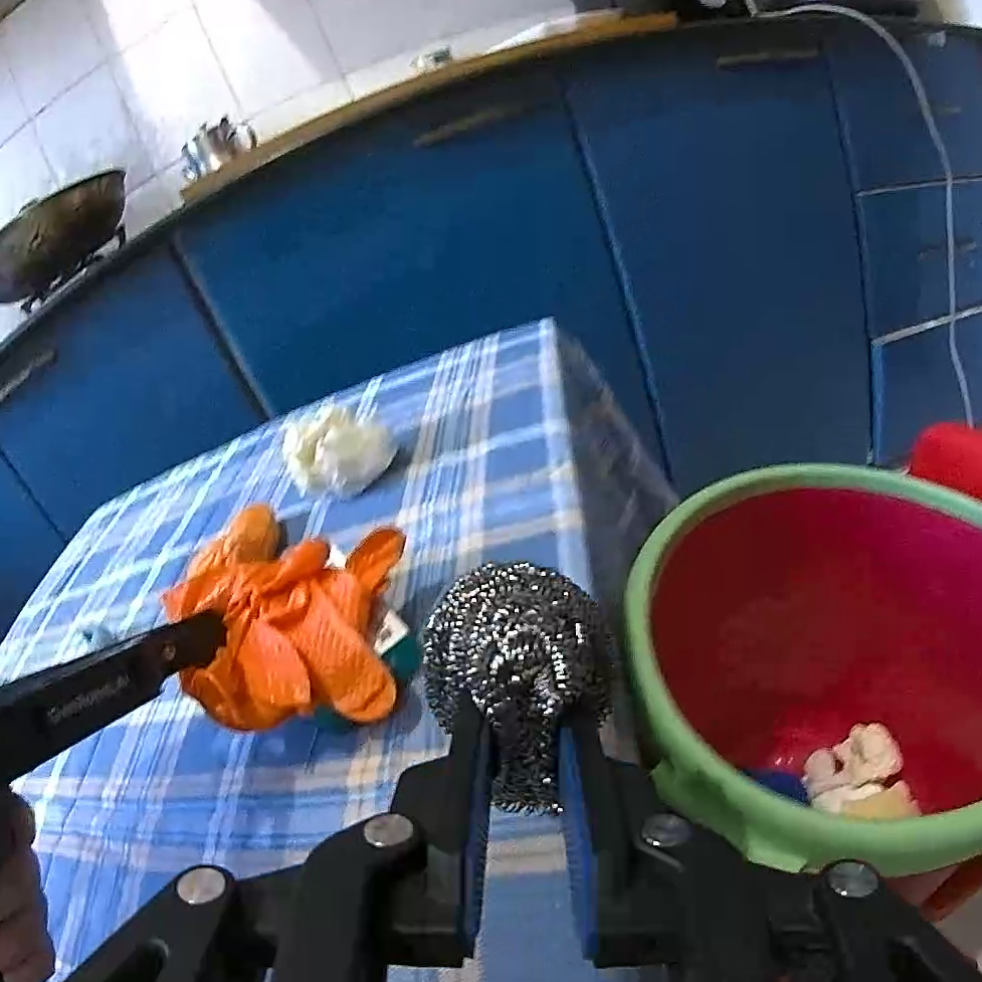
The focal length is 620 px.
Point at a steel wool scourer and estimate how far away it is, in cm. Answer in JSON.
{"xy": [519, 654], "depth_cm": 12.4}
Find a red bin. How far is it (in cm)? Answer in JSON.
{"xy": [870, 624], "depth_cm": 37.2}
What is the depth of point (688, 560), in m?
0.325
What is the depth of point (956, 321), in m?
0.799
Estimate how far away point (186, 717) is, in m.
0.265
